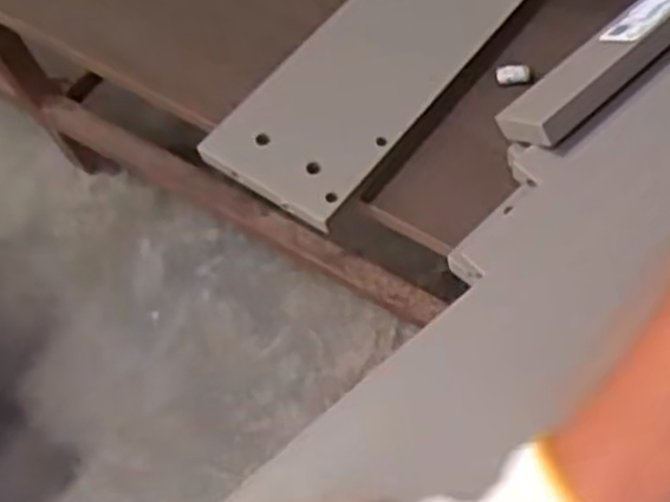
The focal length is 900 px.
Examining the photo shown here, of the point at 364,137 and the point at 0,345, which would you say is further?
the point at 0,345

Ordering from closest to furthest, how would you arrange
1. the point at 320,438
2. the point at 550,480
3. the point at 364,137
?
the point at 550,480 → the point at 320,438 → the point at 364,137

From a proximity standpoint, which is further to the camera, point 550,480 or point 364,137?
point 364,137

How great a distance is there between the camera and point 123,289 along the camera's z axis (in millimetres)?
1408

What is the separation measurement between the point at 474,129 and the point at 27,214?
980mm

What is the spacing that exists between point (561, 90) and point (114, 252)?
0.99m

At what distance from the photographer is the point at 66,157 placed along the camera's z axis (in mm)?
1545

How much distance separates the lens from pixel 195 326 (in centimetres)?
137.4

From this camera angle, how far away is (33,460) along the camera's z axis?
4.294 ft

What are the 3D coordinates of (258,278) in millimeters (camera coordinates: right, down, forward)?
(-100, 39, 1397)

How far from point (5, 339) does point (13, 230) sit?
0.626ft

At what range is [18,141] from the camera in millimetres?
1611

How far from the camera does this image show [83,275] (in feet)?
4.68

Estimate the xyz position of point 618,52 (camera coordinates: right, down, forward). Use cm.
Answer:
(18.7, -13.3, 56.9)

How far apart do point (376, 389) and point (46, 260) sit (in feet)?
3.52

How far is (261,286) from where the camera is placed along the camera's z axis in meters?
1.39

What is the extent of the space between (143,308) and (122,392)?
0.398 ft

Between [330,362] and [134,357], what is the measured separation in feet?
0.88

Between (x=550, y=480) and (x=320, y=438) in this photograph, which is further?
(x=320, y=438)

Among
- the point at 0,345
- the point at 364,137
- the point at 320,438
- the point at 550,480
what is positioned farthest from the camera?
the point at 0,345

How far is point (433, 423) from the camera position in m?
0.45

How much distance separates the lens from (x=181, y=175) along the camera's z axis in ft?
4.30

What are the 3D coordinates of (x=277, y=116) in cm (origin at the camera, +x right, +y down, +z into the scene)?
(-3.7, -10.1, 70.3)
